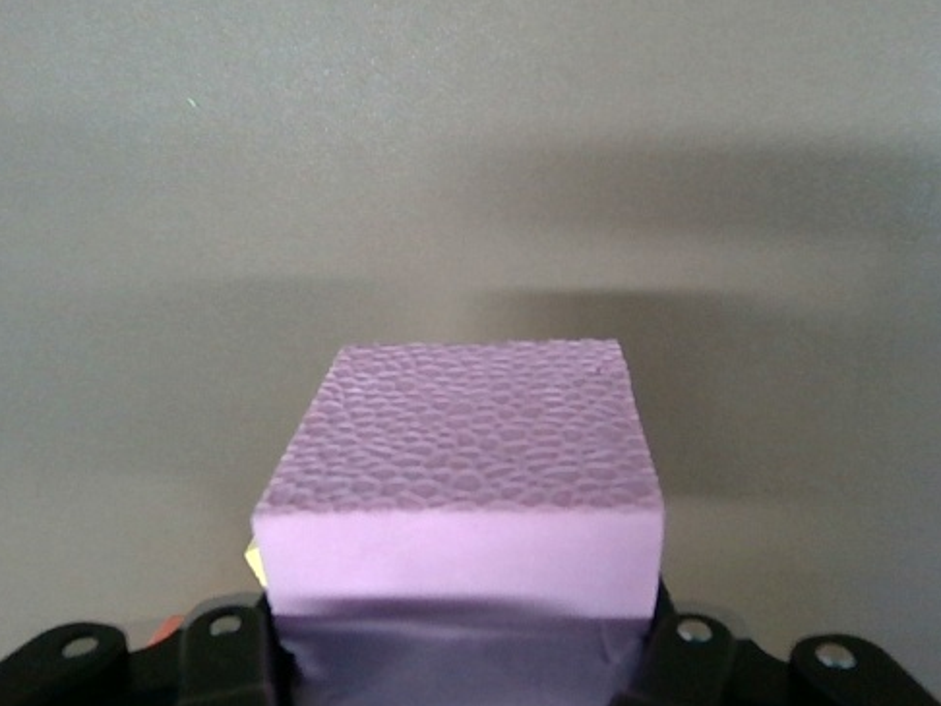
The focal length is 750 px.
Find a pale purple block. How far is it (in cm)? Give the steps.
Location: (477, 478)
Edge pixels: (274, 476), (655, 481)
Span in pixels = sqrt((655 - 274)^2 + (481 - 476)^2) = 381 px
Physical span: about 5.8 cm
Depth = focal length * physical span / span in pixels = 750 * 5.8 / 381 = 11.4 cm
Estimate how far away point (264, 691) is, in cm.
9.2
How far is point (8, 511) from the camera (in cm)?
29.3
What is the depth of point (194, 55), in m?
0.25
